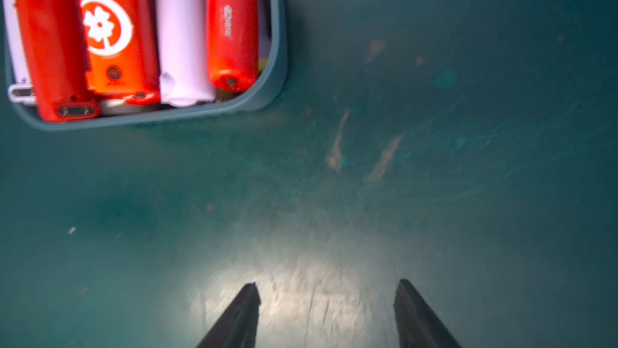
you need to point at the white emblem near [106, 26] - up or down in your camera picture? The answer is up.
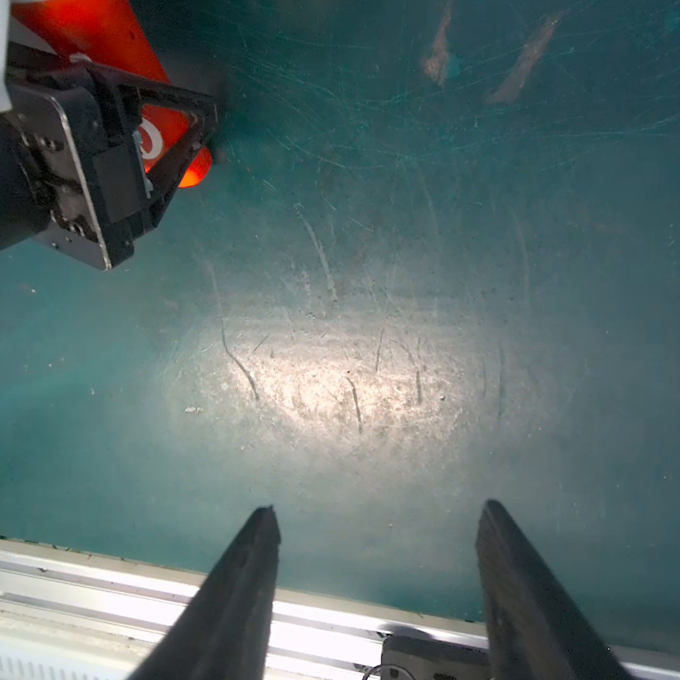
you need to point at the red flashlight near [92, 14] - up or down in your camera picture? The answer is up.
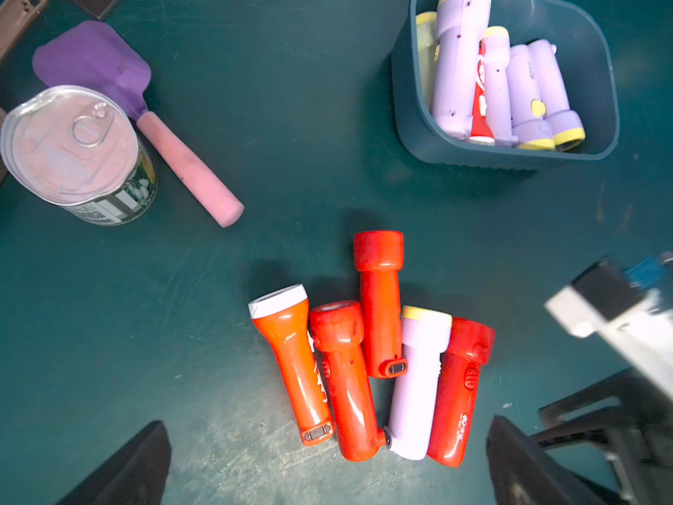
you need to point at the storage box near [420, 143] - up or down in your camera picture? The answer is up.
